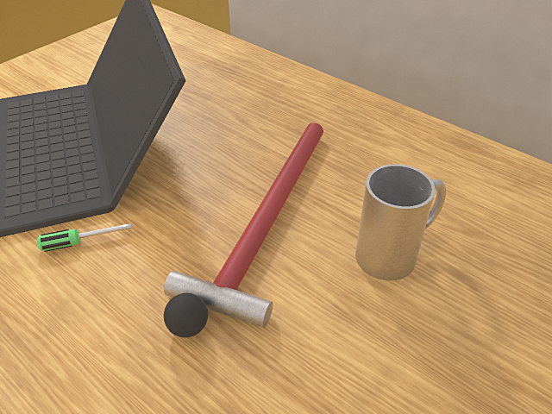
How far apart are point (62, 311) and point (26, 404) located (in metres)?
0.100

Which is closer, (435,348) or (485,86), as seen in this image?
(435,348)

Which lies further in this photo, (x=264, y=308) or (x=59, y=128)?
(x=59, y=128)

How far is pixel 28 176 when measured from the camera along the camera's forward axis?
689 millimetres

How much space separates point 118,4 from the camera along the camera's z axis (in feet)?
9.111

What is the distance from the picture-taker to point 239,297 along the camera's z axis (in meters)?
0.531

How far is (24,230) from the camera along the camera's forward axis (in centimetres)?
63.1

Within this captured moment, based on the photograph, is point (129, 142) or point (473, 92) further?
point (473, 92)

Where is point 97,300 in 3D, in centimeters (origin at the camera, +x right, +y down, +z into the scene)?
(-18.7, 9.8, 56.1)

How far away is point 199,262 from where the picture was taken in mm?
599

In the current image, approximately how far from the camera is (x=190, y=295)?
51.6cm

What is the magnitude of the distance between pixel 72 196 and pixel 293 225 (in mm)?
274

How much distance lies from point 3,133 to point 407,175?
56.5 cm

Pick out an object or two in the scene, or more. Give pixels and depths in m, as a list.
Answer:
- mug (395,225): 0.523 m
- ball (185,315): 0.501 m

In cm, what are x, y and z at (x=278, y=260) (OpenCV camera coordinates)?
(0.2, 6.0, 60.2)

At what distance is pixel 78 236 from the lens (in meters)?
0.609

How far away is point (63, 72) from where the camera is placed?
908 millimetres

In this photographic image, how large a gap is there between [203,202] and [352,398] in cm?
30.4
